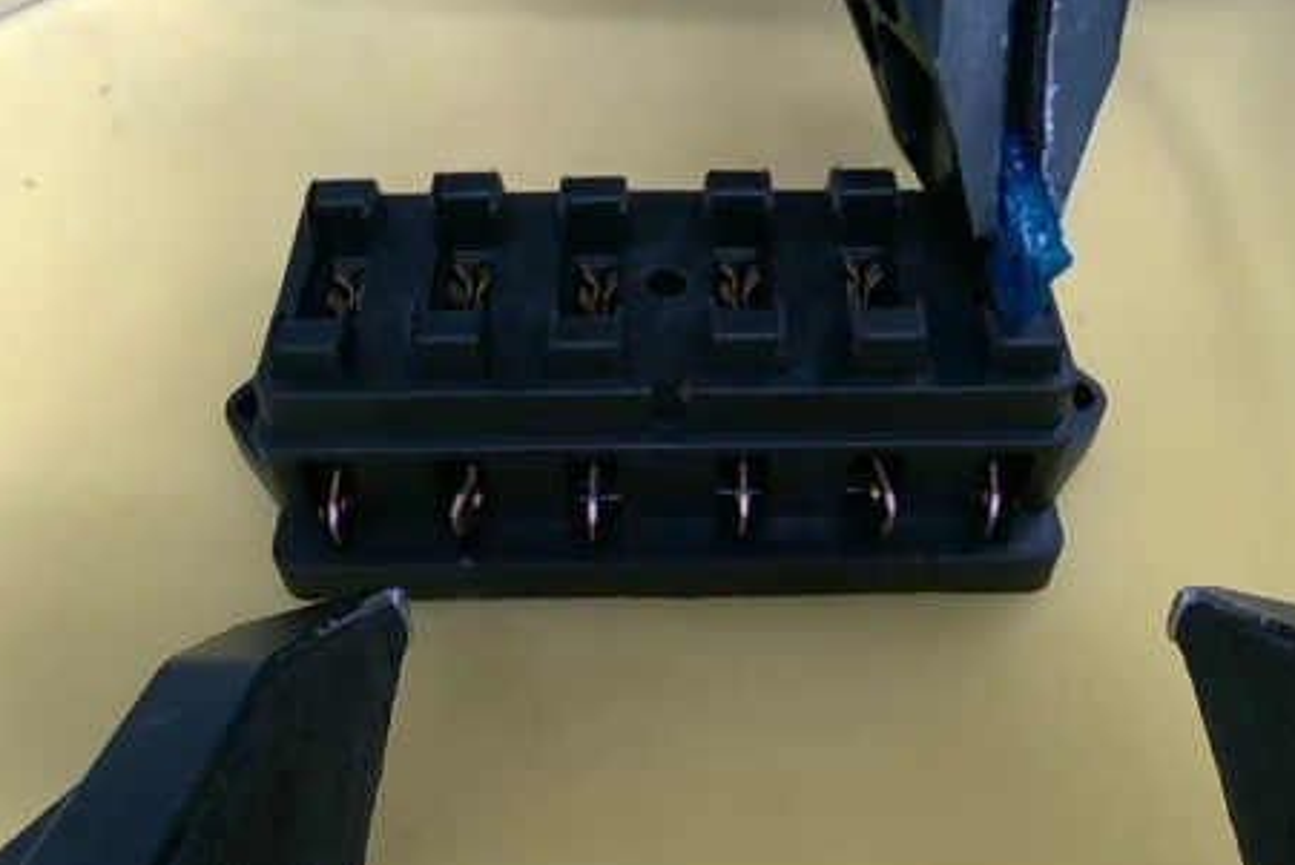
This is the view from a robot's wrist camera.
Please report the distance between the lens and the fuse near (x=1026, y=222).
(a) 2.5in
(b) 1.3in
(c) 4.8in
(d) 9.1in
(c) 4.8in
